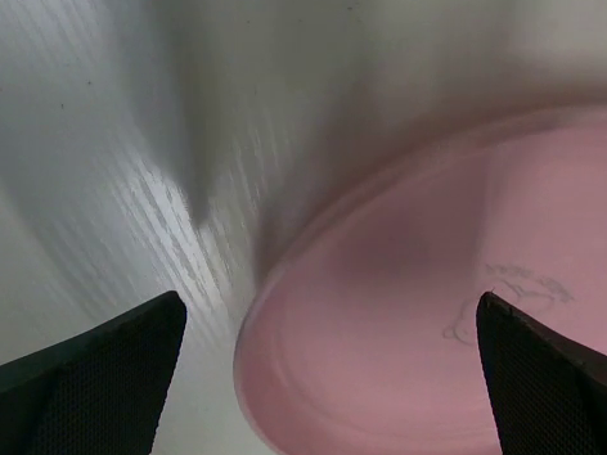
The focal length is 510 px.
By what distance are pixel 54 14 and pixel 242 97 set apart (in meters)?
0.04

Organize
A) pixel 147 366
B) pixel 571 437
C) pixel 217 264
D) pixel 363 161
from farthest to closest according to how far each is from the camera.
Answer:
pixel 217 264 → pixel 363 161 → pixel 147 366 → pixel 571 437

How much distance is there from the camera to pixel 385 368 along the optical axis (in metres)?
0.21

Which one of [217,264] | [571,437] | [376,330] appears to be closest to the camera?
[571,437]

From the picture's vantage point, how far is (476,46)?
128mm

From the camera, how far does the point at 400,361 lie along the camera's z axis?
21.1cm

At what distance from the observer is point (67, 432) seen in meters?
0.09

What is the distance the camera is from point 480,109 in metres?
0.14

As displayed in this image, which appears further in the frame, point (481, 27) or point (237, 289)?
point (237, 289)

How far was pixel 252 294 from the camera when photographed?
181 millimetres

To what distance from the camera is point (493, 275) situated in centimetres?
18.0

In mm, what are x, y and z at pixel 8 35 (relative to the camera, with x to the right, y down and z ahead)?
(-68, -44, 124)

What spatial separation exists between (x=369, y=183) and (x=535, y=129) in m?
0.05

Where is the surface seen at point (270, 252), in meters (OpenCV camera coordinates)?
(-0.011, 0.008, 0.169)

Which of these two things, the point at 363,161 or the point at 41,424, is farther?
the point at 363,161

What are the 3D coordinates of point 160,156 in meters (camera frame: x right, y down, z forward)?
(-0.040, -0.020, 0.145)

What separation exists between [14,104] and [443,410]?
212mm

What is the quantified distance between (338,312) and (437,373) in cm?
6.3

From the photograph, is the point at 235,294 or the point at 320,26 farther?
the point at 235,294

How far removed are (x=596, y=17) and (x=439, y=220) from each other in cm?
7.1

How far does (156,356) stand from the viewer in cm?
12.9

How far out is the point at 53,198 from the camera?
0.499ft

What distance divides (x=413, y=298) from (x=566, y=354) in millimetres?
96
